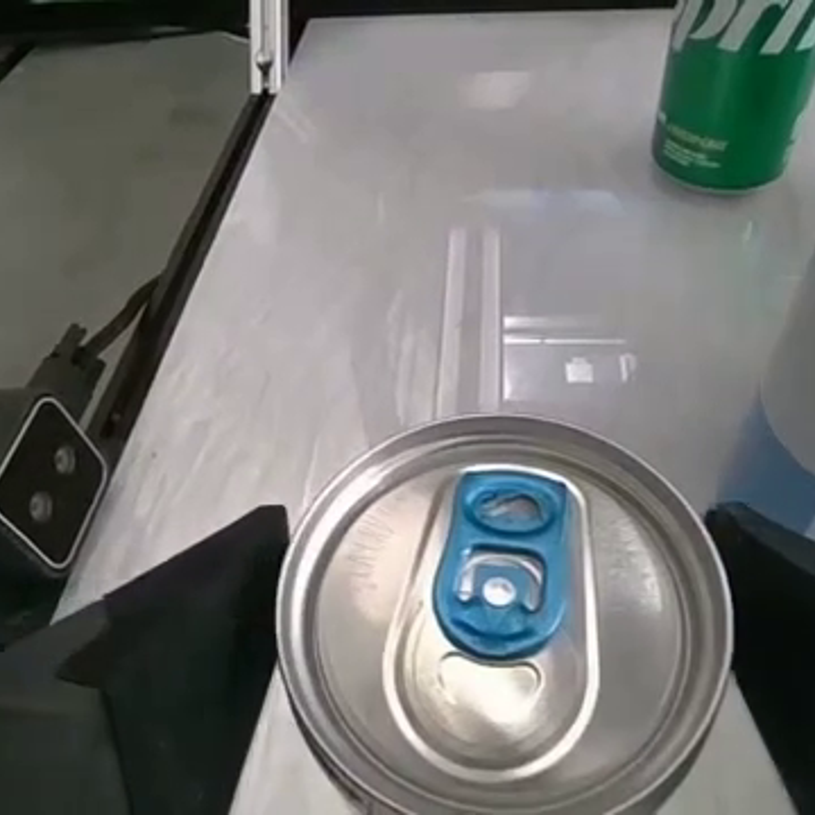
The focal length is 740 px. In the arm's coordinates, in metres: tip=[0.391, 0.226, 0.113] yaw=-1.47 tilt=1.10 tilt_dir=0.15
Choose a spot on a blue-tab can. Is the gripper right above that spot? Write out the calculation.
Blue-tab can: at (503, 610)
Going straight down, the gripper lands at: (503, 532)
Offset right in the image ≈ -0.001 m
Offset up in the image ≈ -0.022 m
Image right, in the arm's axes = (cos(yaw), sin(yaw)) = (cos(-1.47), sin(-1.47)) = (0.101, -0.995)
Image up, in the arm's axes = (-sin(yaw), cos(yaw)) = (0.995, 0.101)
Move = offset right * image right + offset up * image up = -0.001 * (0.101, -0.995) + (-0.022) * (0.995, 0.101) = (-0.022, -0.001) m
Goal = tip + move = (0.391, 0.226) + (-0.022, -0.001) = (0.369, 0.225) m
Length of the move = sqrt((-0.022)^2 + (-0.001)^2) = 0.022 m
Lined up (within 0.02 m)? 0.022 >= 0.02, so no
